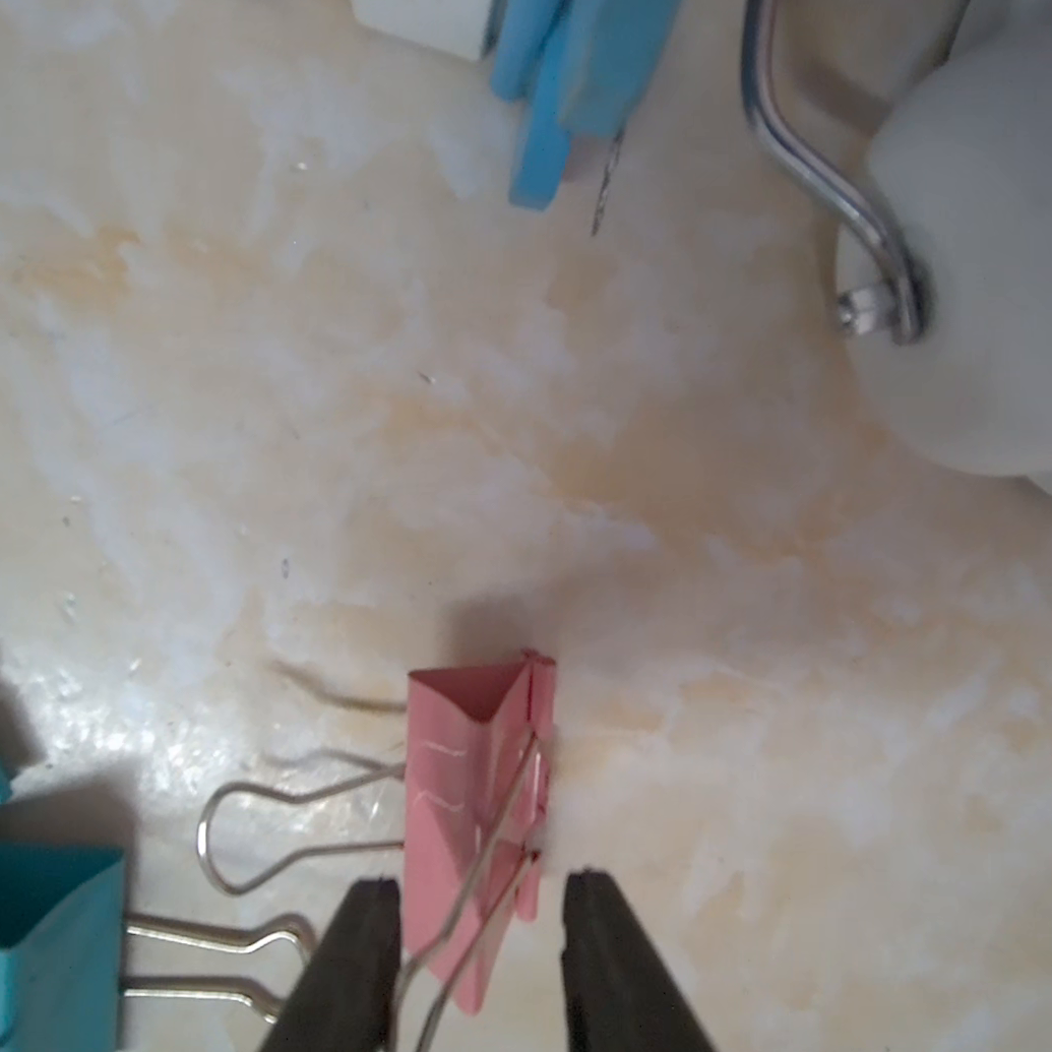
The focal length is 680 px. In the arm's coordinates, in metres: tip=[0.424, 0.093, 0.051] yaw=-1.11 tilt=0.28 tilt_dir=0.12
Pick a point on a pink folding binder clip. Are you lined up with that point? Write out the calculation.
Pink folding binder clip: pixel (475, 787)
Going straight down, the gripper lands at: (469, 877)
Gap right in the picture ≈ 0.001 m
Gap up in the picture ≈ 0.013 m
Picture right, in the arm's axes = (cos(yaw), sin(yaw)) = (cos(-1.11), sin(-1.11)) = (0.445, -0.896)
Picture up, in the arm's axes = (-sin(yaw), cos(yaw)) = (0.896, 0.445)
Move = gap right * picture right + gap up * picture up = 0.001 * (0.445, -0.896) + 0.013 * (0.896, 0.445) = (0.012, 0.005) m
Goal = tip + move = (0.424, 0.093) + (0.012, 0.005) = (0.436, 0.098) m
Distance to move = sqrt(0.012^2 + 0.005^2) = 0.013 m
Lined up (within 0.02 m)? 0.013 < 0.02, so yes
